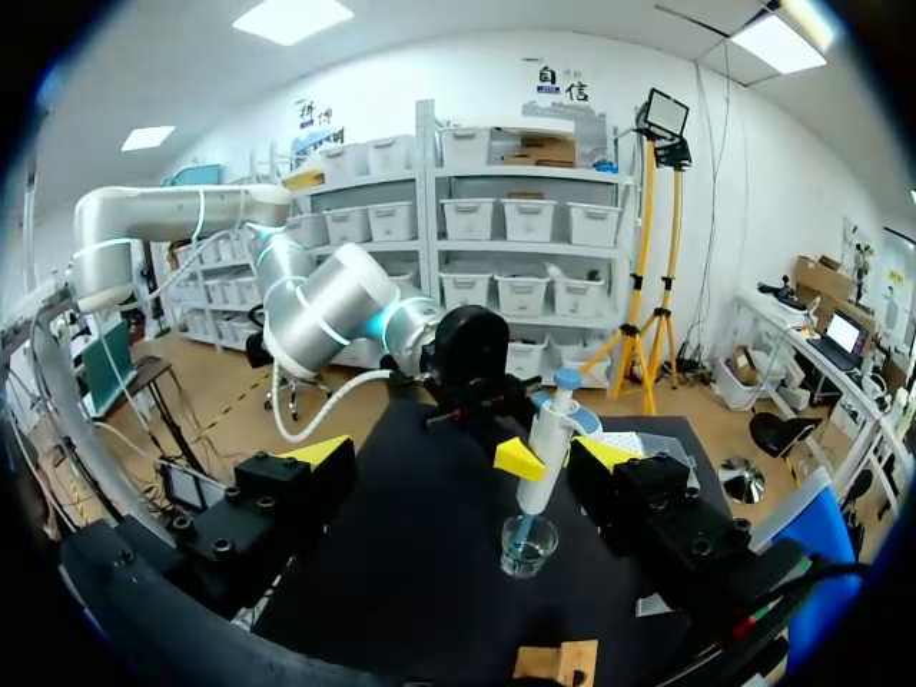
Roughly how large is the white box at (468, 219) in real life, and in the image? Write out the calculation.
Actual size ≈ 24.8 cm
Edges: (445, 219), (491, 219)
Apparent size = 491 − 445 = 46 px
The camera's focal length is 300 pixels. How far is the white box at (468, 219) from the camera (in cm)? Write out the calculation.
Depth = focal length × actual size ÷ apparent size = 300 × 24.8 ÷ 46 = 161.7 cm
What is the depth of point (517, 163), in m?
1.407
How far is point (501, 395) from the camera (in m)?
0.283
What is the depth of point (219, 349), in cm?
252.5
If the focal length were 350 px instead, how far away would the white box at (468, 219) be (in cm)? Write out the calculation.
Depth = focal length × actual size ÷ apparent size = 350 × 24.8 ÷ 46 = 188.7 cm
